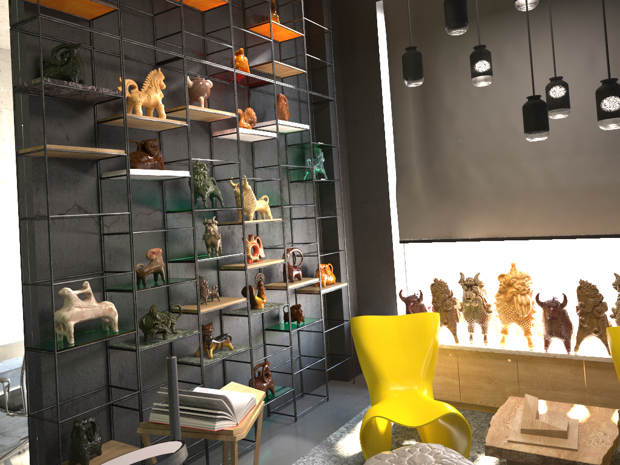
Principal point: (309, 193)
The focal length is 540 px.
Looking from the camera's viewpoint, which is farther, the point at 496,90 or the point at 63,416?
the point at 496,90

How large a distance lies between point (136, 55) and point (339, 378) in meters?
3.50

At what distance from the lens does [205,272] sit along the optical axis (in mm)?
3916

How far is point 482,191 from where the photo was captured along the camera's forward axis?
15.6 ft

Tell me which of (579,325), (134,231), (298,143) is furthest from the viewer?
(298,143)

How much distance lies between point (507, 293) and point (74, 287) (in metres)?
2.97

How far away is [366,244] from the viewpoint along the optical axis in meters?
5.39

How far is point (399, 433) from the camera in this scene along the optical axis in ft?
12.8

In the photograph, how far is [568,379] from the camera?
3.84m

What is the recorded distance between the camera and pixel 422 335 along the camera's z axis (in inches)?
149

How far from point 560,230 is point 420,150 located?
1.41 meters

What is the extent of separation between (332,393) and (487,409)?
1378mm

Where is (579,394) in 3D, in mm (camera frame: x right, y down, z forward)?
(1914, 1428, 3809)

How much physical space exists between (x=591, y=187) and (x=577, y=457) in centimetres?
226

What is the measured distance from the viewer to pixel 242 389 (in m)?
3.30

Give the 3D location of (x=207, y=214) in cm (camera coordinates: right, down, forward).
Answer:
(-76, 15, 398)

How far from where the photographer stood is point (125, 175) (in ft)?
10.1

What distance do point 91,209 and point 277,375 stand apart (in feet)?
7.37

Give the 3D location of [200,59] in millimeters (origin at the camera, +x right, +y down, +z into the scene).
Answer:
(-824, -1016, 4039)

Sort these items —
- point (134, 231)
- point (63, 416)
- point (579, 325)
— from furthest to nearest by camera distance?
point (579, 325)
point (134, 231)
point (63, 416)

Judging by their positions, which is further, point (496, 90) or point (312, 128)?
point (312, 128)

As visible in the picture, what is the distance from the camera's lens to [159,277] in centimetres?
355
